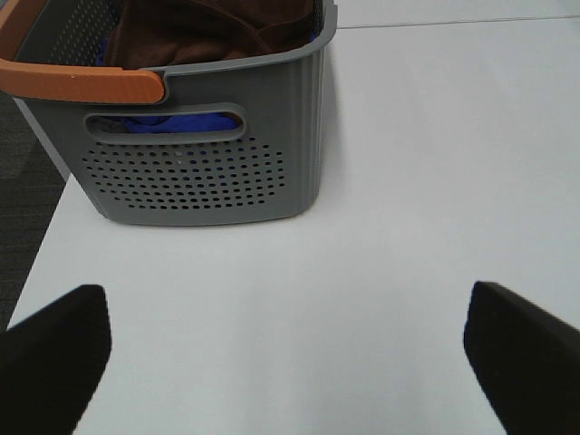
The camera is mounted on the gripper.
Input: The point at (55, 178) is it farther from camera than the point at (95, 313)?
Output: Yes.
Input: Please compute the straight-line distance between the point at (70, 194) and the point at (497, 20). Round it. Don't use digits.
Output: Twenty-five inches.
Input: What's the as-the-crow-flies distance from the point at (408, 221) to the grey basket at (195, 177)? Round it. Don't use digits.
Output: Eight inches.
